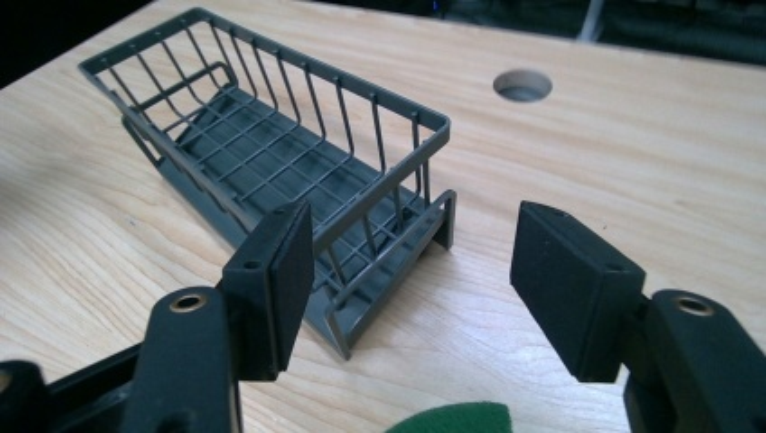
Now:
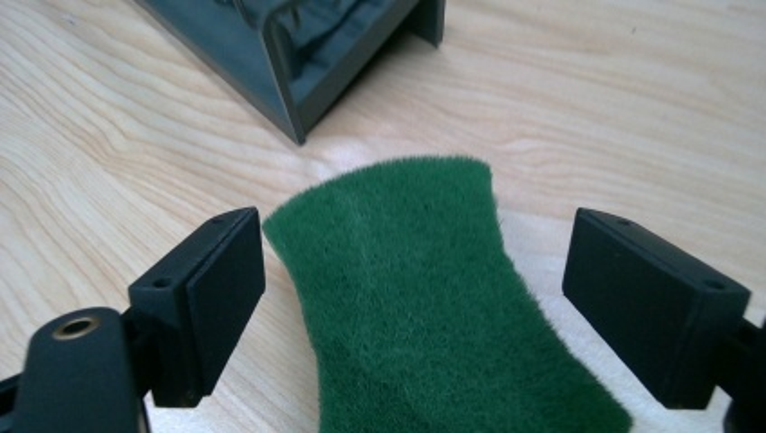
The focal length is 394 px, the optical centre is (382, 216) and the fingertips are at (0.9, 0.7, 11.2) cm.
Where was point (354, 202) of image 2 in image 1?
out of view
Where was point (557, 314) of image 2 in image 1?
out of view
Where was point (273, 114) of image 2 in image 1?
[322, 334]
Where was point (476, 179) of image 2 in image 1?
[499, 425]
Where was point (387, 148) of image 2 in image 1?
[418, 360]
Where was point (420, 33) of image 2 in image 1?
[437, 239]
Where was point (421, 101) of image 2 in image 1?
[441, 309]
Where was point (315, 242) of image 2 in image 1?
out of view
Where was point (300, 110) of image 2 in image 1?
[348, 339]
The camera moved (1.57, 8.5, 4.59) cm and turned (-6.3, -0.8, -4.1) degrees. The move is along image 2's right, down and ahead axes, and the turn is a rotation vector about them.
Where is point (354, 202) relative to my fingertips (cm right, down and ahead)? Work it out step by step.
Match in image 1: out of view, so can't triangulate
Estimated depth ≈ 12.3 cm
Right of the camera = (x - centre x) · depth / focal length = (354 - 382) · 12.3 / 394 = -0.9 cm
Down from the camera = (y - centre y) · depth / focal length = (202 - 216) · 12.3 / 394 = -0.4 cm
Offset = (right, down, depth) - fingertips = (-0.9, -0.4, 12.3) - (0.9, 0.7, 11.2) = (-1.8, -1.1, 1.1) cm
Between the fingers? maybe
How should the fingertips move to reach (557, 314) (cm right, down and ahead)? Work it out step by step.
Match in image 1: out of view, so can't triangulate
Estimated depth ≈ 12.8 cm
Right of the camera = (x - centre x) · depth / focal length = (557 - 382) · 12.8 / 394 = 5.7 cm
Down from the camera = (y - centre y) · depth / focal length = (314 - 216) · 12.8 / 394 = 3.2 cm
Offset = (right, down, depth) - fingertips = (5.7, 3.2, 12.8) - (0.9, 0.7, 11.2) = (4.8, 2.5, 1.6) cm
Between the fingers? no
